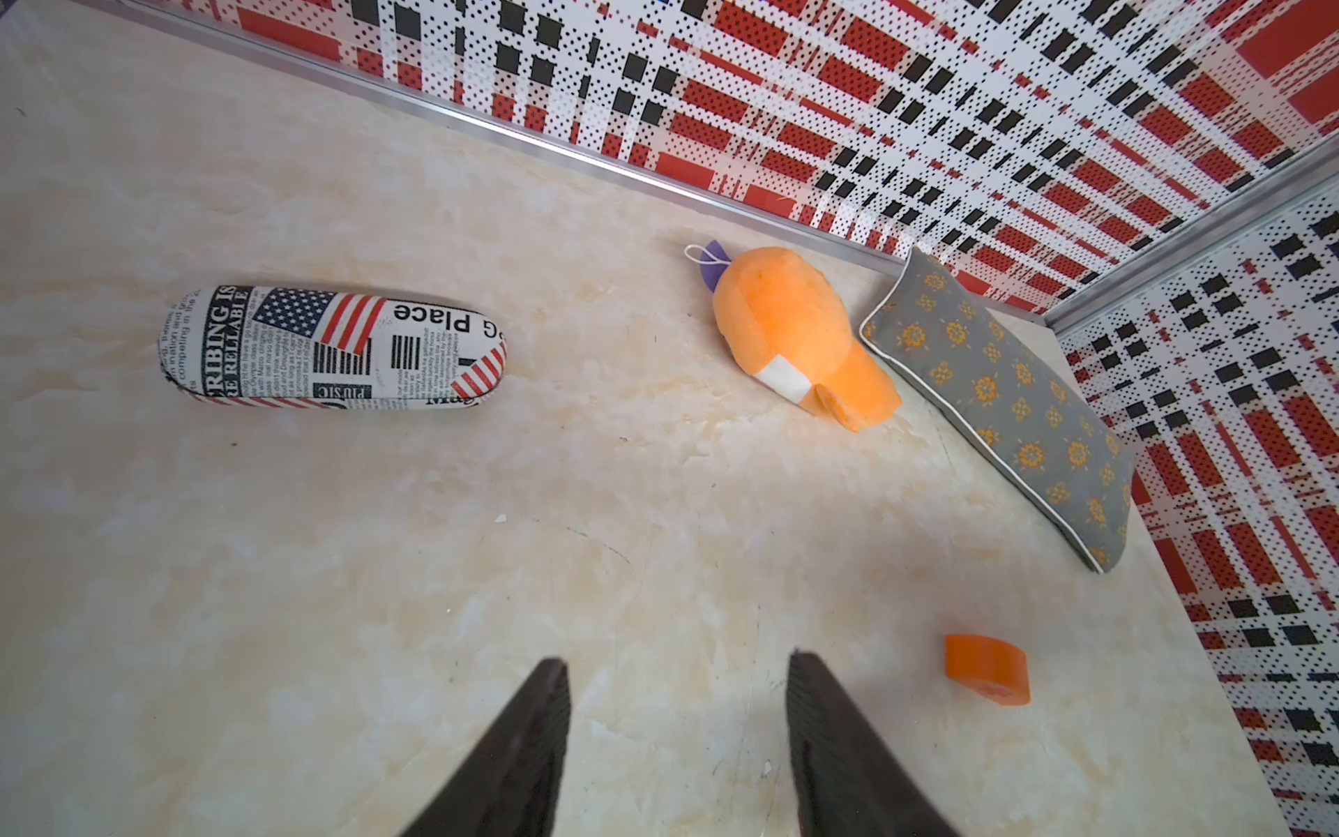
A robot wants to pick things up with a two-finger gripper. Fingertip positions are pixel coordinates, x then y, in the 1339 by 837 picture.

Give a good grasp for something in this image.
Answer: [[969, 626], [984, 710]]

